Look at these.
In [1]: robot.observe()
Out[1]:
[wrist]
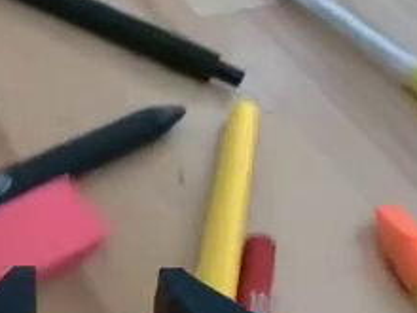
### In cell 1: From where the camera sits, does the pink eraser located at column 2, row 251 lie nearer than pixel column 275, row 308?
Yes

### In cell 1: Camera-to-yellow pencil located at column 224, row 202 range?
6.7 inches, roughly.

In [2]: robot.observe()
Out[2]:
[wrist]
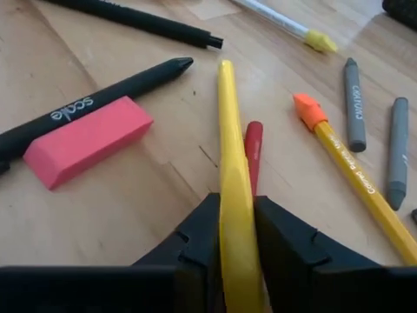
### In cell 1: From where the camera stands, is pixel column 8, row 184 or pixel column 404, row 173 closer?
Pixel column 8, row 184.

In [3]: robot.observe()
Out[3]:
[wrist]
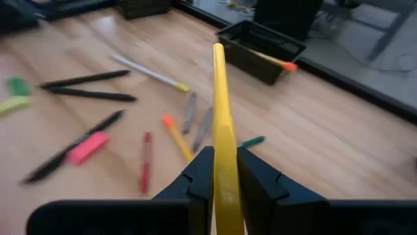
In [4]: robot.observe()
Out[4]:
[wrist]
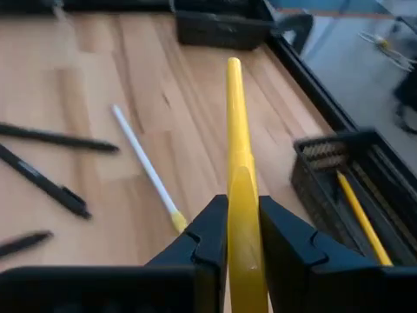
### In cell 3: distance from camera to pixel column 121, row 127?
About 12.0 inches.

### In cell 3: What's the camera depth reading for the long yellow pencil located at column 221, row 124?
Roughly 4.3 inches from the viewpoint.

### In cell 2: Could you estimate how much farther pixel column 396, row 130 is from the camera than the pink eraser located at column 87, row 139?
Roughly 1.6 inches.

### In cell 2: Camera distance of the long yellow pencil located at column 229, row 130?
Its depth is about 4.6 inches.

